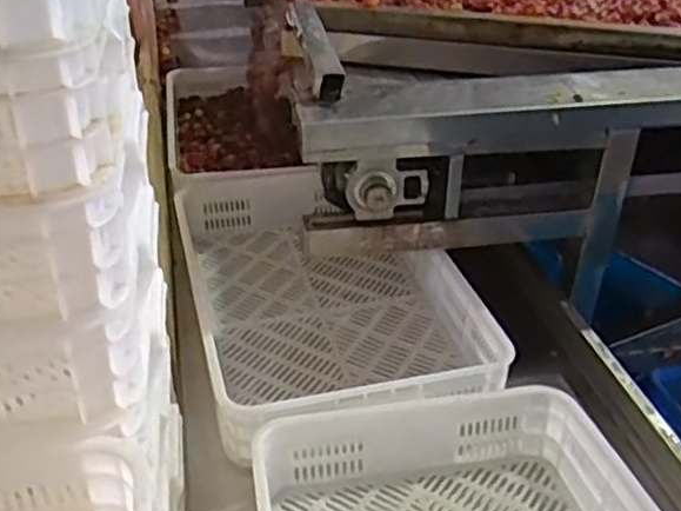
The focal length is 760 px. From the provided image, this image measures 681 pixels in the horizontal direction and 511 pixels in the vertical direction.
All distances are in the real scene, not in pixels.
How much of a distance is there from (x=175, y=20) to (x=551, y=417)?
2.13 m

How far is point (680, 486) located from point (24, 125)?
32.31 inches

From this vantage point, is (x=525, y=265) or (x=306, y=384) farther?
(x=525, y=265)

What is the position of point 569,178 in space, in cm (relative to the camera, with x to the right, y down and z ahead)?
(34.6, -11.6, 113.9)

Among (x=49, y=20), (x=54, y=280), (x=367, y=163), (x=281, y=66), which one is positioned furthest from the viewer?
(x=281, y=66)

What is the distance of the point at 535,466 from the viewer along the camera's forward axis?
0.96 m

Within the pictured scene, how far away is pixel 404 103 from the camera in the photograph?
102.0 centimetres

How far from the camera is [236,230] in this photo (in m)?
1.40

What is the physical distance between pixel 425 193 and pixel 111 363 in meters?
0.61

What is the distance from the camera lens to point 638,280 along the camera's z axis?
182.7 centimetres

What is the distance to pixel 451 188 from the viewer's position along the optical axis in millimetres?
1095

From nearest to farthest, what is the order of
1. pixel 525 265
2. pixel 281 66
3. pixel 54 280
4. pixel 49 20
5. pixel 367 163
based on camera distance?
pixel 49 20 < pixel 54 280 < pixel 367 163 < pixel 525 265 < pixel 281 66

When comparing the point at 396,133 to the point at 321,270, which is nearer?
the point at 396,133

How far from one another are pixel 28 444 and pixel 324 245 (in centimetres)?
57.8

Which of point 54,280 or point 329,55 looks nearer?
point 54,280

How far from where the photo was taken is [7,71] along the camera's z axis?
1.497 ft

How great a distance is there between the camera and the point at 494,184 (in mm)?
1140

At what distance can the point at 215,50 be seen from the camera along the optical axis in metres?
2.44

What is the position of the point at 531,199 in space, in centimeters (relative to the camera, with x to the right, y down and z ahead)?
(29.4, -8.6, 116.4)

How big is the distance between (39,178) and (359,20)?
86.5cm

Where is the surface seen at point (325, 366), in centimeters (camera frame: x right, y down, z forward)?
(-2.3, 16.4, 111.8)

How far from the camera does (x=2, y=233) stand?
0.51 meters

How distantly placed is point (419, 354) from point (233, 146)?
0.72 meters
